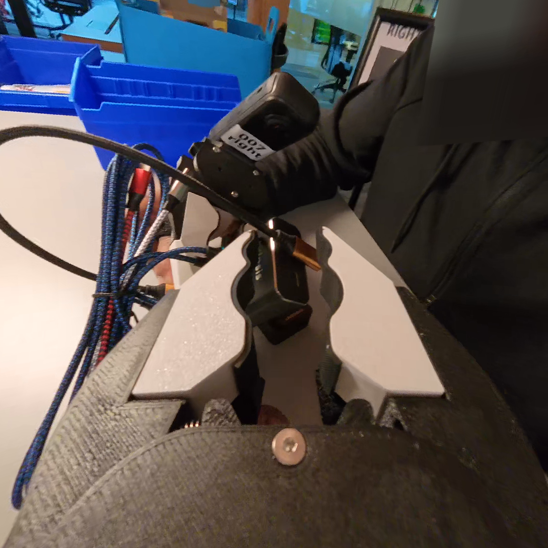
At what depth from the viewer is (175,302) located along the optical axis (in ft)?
0.300

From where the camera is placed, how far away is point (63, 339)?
0.833ft

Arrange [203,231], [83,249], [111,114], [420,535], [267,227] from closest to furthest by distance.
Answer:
[420,535]
[267,227]
[203,231]
[83,249]
[111,114]

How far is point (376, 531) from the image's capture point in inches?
1.66

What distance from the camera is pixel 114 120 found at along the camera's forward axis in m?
0.379

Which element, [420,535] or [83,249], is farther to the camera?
[83,249]

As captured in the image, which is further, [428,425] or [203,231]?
[203,231]

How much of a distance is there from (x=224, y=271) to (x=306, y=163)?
0.340m

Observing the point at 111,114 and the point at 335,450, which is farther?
the point at 111,114

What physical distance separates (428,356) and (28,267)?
37.3 centimetres

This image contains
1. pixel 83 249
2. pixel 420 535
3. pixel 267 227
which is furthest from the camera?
pixel 83 249

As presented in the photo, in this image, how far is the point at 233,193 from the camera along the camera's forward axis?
22.2 centimetres

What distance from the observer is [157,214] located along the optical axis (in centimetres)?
15.6

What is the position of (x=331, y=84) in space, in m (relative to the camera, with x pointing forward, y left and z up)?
(3.862, -0.853, 2.806)

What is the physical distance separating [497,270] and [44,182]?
1.876 feet

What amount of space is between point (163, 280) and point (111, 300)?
8.5cm

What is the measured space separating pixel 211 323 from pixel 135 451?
0.034 metres

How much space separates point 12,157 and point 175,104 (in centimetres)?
28.7

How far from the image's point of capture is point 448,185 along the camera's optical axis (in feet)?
0.985

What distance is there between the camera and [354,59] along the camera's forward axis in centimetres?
380.0

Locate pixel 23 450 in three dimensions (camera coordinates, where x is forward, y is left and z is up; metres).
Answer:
(0.201, 0.169, -0.118)

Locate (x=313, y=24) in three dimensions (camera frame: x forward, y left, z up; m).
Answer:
(3.727, -0.571, 3.590)

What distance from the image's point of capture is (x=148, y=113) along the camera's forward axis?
1.258 feet
